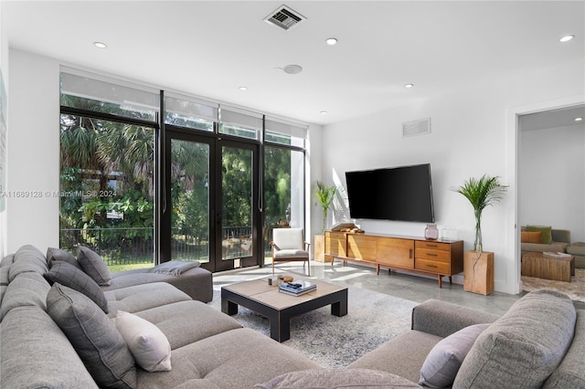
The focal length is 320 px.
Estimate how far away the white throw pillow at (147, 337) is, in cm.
150.6
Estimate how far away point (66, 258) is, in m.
2.727
